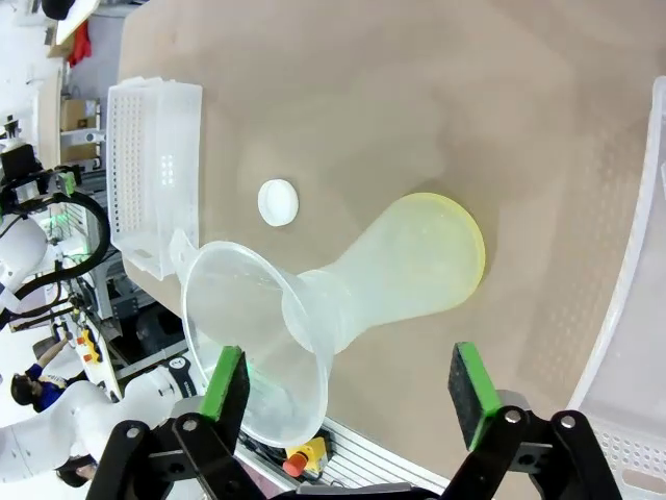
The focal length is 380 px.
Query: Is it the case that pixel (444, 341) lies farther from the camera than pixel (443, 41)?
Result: Yes.
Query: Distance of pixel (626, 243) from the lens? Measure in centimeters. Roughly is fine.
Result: Pixel (626, 243) sits about 23 centimeters away.
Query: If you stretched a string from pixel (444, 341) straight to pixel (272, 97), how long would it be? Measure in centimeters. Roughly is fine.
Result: 32 centimeters
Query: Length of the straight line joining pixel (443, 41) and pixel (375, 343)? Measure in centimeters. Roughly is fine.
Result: I'd say 31 centimeters.
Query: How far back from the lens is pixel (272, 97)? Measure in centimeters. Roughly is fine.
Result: 40 centimeters or so.
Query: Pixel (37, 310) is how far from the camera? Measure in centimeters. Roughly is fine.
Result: Pixel (37, 310) sits about 148 centimeters away.
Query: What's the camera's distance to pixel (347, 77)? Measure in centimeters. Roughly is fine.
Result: The depth is 34 centimeters.
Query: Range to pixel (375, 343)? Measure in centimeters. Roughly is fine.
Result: 40 centimeters.
